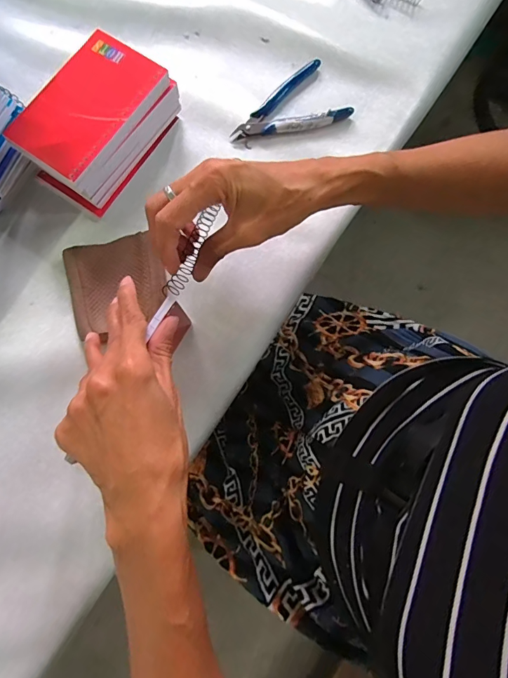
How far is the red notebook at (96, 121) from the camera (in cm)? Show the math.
Edge pixels: (137, 51), (37, 166)
Actual span across the view: about 13.2 cm
Span in pixels = sqrt((137 - 37)^2 + (166 - 51)^2) = 152 px
Focal length: about 400 px
Depth = focal length * actual span / span in pixels = 400 * 13.2 / 152 = 34.7 cm
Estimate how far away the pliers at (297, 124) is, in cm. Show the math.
Edge pixels: (230, 134), (316, 74)
Actual span across the view: about 10.4 cm
Span in pixels = sqrt((316 - 230)^2 + (134 - 74)^2) = 105 px
Depth = focal length * actual span / span in pixels = 400 * 10.4 / 105 = 39.6 cm
